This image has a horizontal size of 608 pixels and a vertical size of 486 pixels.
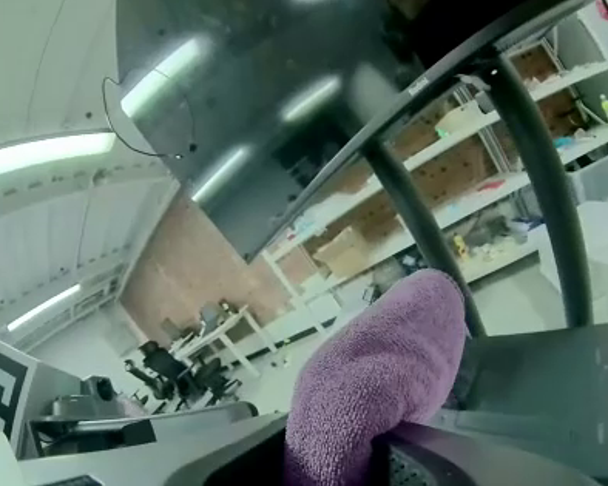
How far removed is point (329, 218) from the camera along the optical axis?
65.39 inches

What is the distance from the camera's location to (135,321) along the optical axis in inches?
175.45

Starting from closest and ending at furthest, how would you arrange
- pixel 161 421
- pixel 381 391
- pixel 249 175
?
pixel 381 391 → pixel 161 421 → pixel 249 175

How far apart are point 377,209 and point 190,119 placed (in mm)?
1896

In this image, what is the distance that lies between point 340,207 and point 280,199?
1239 mm

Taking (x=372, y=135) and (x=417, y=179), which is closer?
(x=372, y=135)

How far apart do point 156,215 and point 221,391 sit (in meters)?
2.595

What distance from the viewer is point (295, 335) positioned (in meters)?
2.852

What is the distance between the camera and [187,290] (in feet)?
11.278

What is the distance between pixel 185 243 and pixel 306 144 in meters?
3.320

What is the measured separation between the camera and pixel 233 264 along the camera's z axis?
9.715ft

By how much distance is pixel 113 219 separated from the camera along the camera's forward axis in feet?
9.783

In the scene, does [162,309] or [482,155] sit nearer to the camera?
[482,155]

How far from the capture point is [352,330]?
92 mm

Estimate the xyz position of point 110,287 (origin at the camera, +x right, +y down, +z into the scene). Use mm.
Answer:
(-4132, 732, 4203)

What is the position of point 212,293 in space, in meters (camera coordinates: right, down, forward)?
(-1.345, 0.699, 3.253)

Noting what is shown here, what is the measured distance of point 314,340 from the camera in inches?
98.57

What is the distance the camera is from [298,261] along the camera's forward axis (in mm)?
2591

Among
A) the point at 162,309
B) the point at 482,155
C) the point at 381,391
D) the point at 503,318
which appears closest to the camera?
the point at 381,391

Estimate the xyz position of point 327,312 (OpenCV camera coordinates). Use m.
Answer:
(0.270, 0.791, 2.578)

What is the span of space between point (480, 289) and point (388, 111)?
1746 mm

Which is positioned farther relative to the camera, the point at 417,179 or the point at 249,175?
the point at 417,179

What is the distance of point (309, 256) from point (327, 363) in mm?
2433
